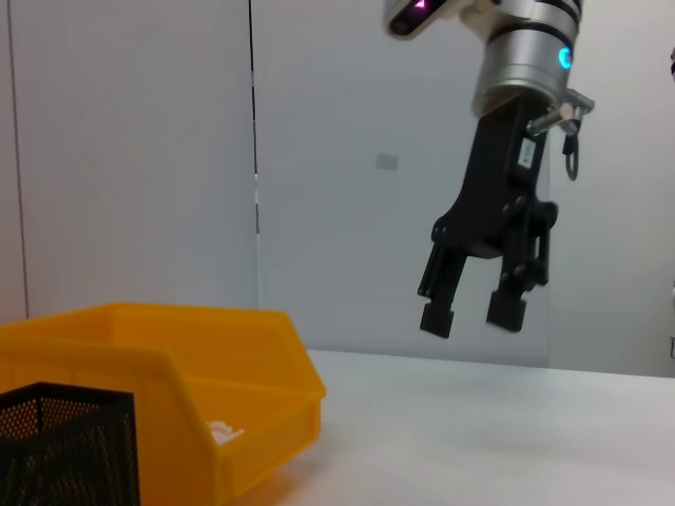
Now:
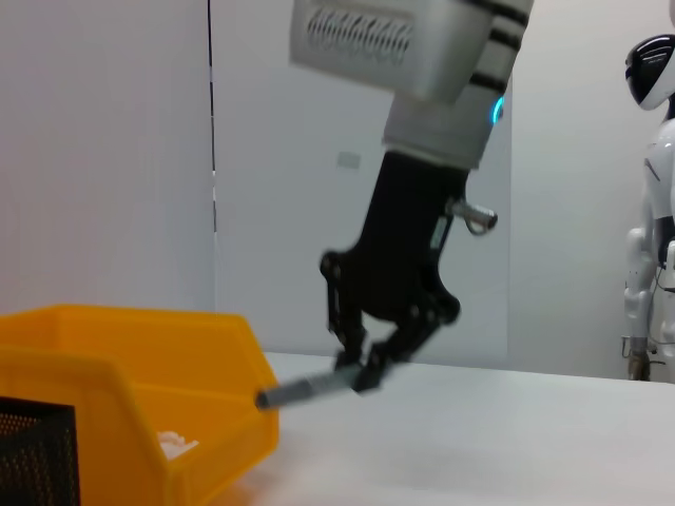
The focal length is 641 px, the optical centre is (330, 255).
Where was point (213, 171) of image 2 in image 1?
[255, 174]
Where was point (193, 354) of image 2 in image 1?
[239, 349]
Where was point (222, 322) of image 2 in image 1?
[265, 318]
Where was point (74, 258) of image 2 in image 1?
[127, 259]
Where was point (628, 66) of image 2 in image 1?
[673, 61]
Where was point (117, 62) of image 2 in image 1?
[165, 73]
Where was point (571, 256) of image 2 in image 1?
[616, 255]
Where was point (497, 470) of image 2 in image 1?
[532, 463]
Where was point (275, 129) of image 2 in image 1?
[315, 132]
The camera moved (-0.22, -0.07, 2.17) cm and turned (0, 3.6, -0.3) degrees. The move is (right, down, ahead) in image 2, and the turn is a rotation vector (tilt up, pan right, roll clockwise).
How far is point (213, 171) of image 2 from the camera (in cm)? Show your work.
In image 1: (255, 174)
Lens distortion: small
Without the rotation = (255, 174) rotated by (0, -3.6, 0.3) degrees = (214, 173)
Disparity in y = 173 - 171 = 2 px, too small to triangulate
Depth by eye ~ 87.0 cm
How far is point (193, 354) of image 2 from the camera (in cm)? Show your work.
In image 1: (239, 349)
Lens distortion: small
Without the rotation = (239, 349) rotated by (0, -3.6, 0.3) degrees = (197, 349)
Disparity in y = 349 - 354 = -5 px, too small to triangulate
Depth by eye ~ 48.7 cm
